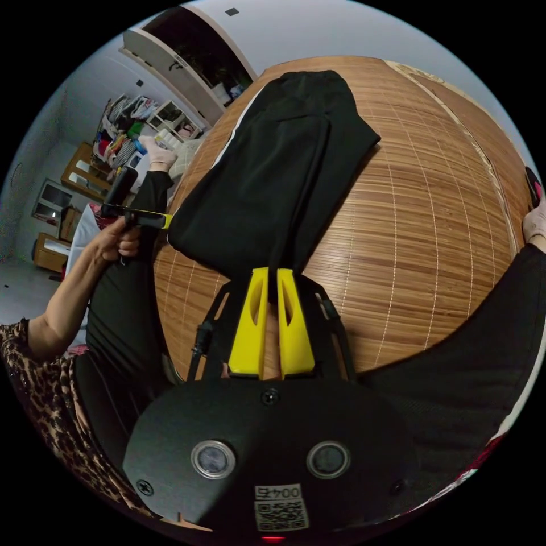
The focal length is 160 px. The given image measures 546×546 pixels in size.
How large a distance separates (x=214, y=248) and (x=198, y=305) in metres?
0.108

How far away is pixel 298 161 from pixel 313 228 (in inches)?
4.17

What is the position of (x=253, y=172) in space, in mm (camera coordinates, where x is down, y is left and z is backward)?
(-166, 35, -221)

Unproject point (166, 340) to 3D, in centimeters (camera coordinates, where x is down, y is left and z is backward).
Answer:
(14.0, 24.1, -29.0)

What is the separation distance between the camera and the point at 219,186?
0.245 meters

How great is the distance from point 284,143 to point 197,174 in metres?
0.272

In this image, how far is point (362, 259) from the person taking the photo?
17.9cm

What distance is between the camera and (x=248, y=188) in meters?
0.221

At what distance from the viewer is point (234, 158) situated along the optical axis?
24.5 cm

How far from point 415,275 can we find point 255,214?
226 millimetres

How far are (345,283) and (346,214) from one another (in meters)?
0.094

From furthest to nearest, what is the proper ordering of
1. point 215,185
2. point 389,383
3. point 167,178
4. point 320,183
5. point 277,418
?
point 167,178 > point 215,185 > point 320,183 > point 389,383 > point 277,418

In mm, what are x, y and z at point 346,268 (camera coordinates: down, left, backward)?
(-12, -86, -185)

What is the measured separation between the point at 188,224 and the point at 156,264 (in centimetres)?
18.6

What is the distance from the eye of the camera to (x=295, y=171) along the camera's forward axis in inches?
7.61

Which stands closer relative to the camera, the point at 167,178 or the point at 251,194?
the point at 251,194

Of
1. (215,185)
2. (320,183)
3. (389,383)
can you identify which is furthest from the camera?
(215,185)

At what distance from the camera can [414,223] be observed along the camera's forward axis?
0.156 meters

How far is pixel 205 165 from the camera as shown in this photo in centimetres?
34.0

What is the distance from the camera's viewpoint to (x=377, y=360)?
15.4 cm

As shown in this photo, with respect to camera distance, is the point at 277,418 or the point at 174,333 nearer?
the point at 277,418

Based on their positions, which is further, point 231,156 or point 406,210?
point 231,156

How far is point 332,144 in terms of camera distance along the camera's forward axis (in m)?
0.187
